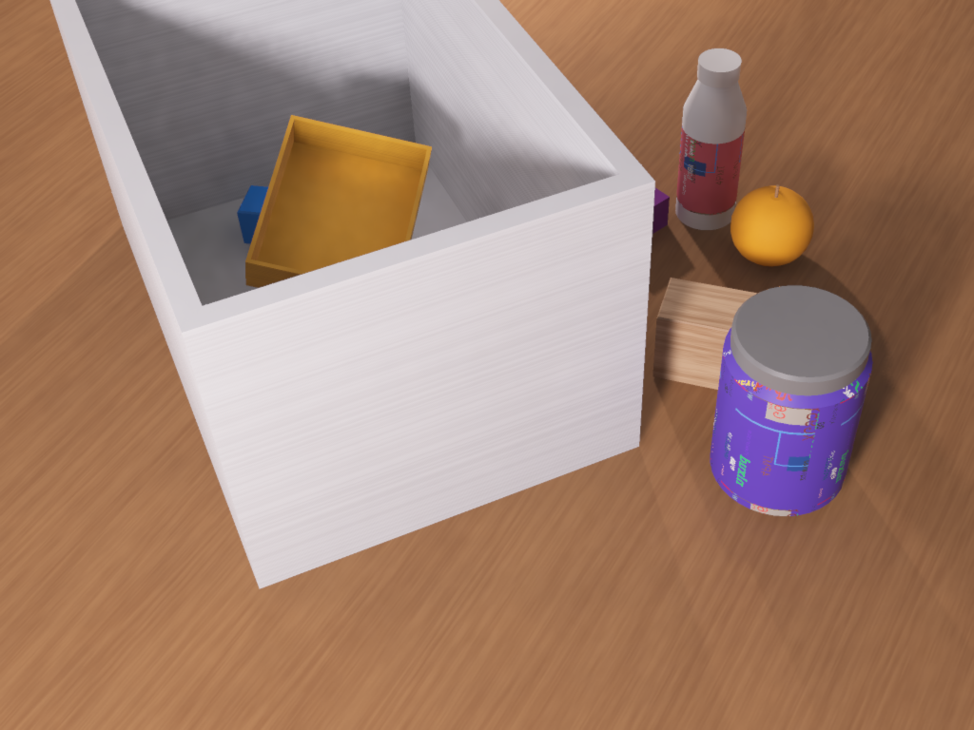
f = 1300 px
Q: Please report the distance between the lens and the jar at pixel x=789, y=399. I need it in mm. Roughly is fine. Number only.
A: 732
Q: Can you tell how far the tray at pixel x=335, y=200 is from the camera (mm)? Roughly is fine. Number only.
A: 883
Q: Tell me how far into the scene the bottle at pixel x=711, y=143 sits, measured from the camera. I need it in mm. Roughly is fine. Number only.
A: 941
Q: How far does the camera sit from the spot at x=754, y=528 (mm)? Roughly is fine. Number only.
A: 805
Q: Give me the depth of the block at pixel x=694, y=331. I need it in mm. Roughly is fine. Number only.
A: 853
Q: i need the depth for the spot at x=544, y=48
I need it in mm. Roughly is fine. Number only.
A: 1183
Q: Does the spot at x=179, y=428 appear closer to the camera than the spot at x=24, y=677 in this picture?
A: no
Q: If I'm looking through this camera, how far away is the spot at x=792, y=476 (mm)? Roughly is fine. Number only.
A: 775
